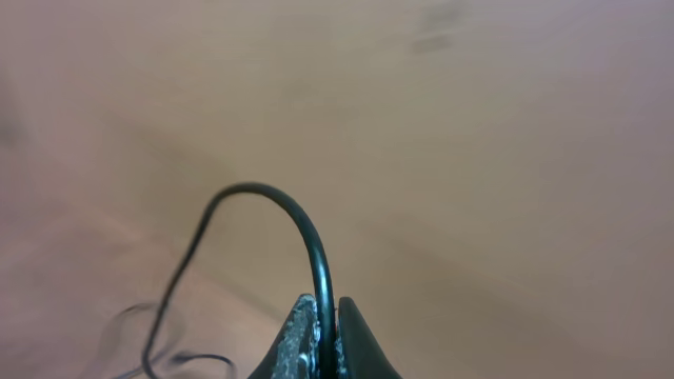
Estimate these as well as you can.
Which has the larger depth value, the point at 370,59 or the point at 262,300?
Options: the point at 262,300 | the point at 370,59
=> the point at 262,300
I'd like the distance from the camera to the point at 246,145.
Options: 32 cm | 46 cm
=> 46 cm
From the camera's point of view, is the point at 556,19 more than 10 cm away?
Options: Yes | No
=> Yes
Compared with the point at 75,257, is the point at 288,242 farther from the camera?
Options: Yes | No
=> No
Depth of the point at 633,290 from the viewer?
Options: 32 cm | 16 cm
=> 32 cm
